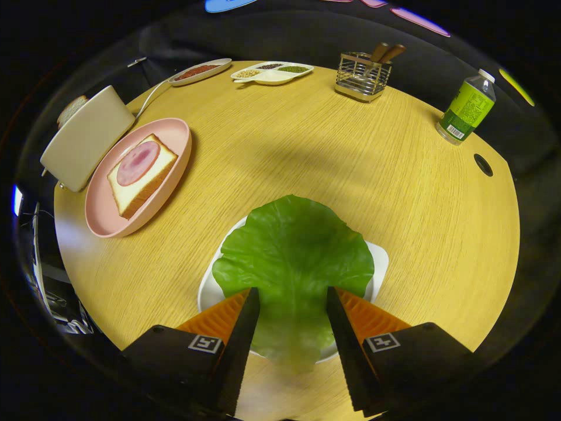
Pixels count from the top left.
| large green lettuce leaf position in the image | (294, 251) |
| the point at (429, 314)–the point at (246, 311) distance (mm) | 177 |
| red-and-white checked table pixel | No red-and-white checked table in view. |
